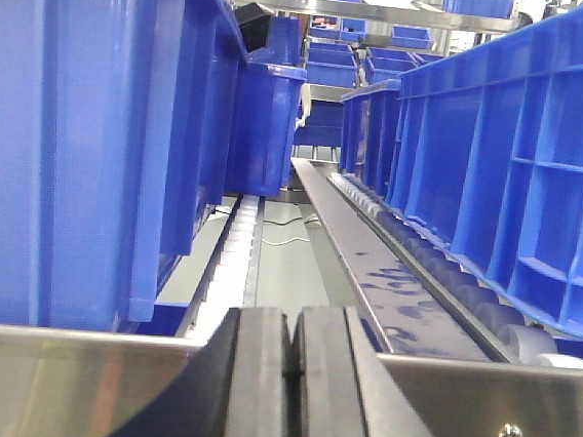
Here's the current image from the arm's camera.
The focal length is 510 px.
Input: From this vantage point, how far off is the surface at (211,342), in centimeters? Answer in JSON.
Output: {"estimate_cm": 9.4}
Input: is the surface at (65,264) nearer to camera compared to the surface at (215,316)
Answer in JSON.
Output: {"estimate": true}
Input: Is the surface at (400,423) at less than 3.2 cm from the camera? Answer in JSON.
Output: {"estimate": false}
